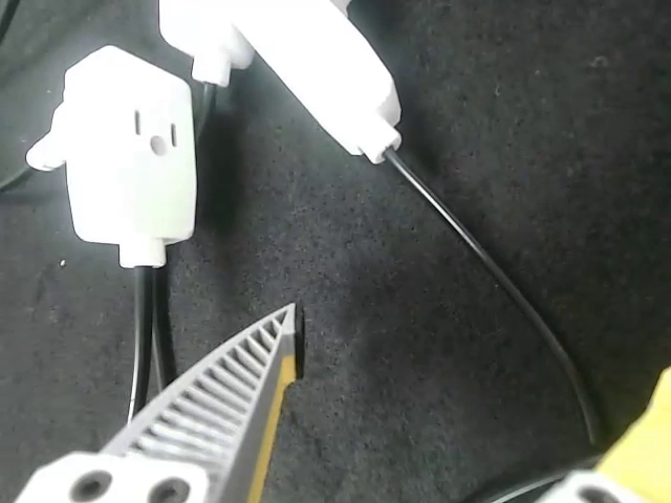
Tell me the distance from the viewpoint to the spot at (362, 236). Approximately 13.8 cm.
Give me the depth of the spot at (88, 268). 16.8 cm.
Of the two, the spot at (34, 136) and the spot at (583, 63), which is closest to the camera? The spot at (583, 63) is nearer the lens.
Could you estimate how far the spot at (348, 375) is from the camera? 13.8 cm from the camera.
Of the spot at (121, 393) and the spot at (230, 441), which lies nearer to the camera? That would be the spot at (230, 441).
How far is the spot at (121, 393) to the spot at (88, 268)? Roughly 4.5 cm in a straight line.
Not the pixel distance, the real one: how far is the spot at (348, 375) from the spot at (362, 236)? Just about 4.1 cm.
